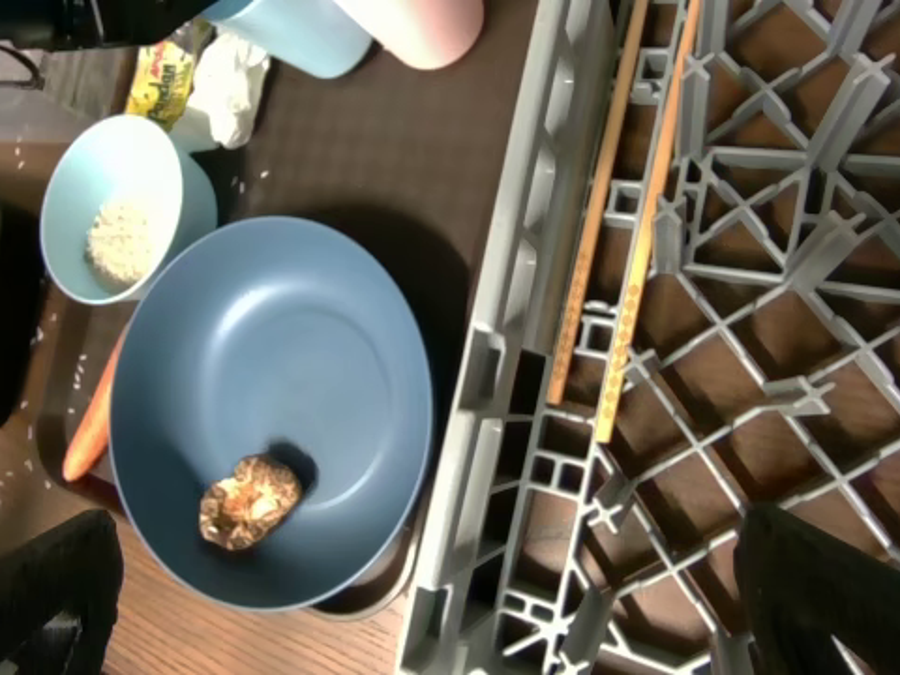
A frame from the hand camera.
What's the along-axis gap between the gripper tips and the pale pink cup, in cm?
Answer: 26.9
